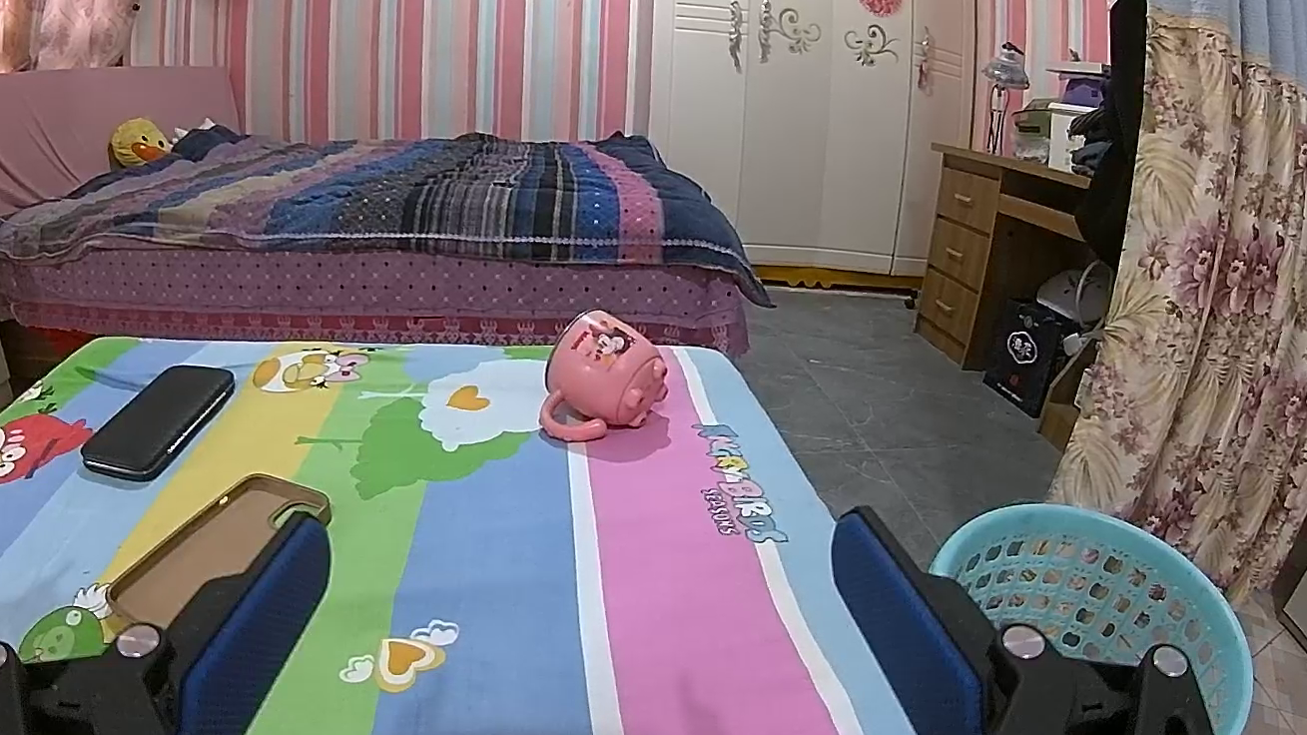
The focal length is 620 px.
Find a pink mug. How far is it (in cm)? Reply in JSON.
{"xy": [605, 372], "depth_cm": 44.5}
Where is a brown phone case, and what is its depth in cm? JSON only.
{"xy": [217, 543], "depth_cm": 30.9}
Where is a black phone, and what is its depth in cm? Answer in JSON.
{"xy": [145, 435], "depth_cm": 38.4}
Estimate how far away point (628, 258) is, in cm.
118.7
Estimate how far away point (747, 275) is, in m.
1.19
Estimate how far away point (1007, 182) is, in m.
1.60
